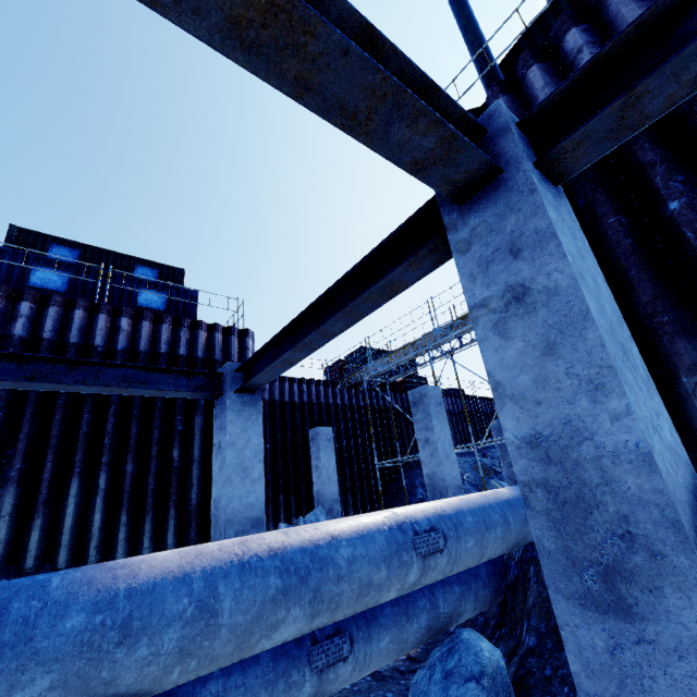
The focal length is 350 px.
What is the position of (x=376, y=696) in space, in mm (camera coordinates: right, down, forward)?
(317, 3976, 3982)

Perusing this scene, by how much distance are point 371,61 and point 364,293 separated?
6.36 feet

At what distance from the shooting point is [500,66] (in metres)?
7.44

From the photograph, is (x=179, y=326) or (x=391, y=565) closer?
(x=391, y=565)

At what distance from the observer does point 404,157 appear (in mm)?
1979

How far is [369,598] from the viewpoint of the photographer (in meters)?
2.65

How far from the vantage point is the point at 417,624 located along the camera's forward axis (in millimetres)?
3404

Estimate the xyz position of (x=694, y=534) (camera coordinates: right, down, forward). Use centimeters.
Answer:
(136, 73, 137)

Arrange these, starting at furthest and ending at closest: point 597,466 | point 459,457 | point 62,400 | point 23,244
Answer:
1. point 459,457
2. point 23,244
3. point 62,400
4. point 597,466

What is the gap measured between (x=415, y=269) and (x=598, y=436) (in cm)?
190

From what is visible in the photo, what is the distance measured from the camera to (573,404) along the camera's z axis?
66.2 inches

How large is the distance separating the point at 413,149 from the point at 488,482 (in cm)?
1906

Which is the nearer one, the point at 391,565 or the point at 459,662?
the point at 391,565

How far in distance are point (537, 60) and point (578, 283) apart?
16.4 ft

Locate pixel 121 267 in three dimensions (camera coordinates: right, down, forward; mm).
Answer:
(-9687, -3461, 14867)

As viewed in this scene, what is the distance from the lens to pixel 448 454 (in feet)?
27.4

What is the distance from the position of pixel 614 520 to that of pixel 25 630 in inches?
104

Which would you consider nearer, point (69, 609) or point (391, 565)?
point (69, 609)

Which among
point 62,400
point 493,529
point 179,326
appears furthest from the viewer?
point 179,326

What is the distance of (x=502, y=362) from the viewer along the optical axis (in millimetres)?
1995

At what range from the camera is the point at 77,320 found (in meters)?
8.80

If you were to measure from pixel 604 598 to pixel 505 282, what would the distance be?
1566 millimetres

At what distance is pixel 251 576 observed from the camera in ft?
7.14
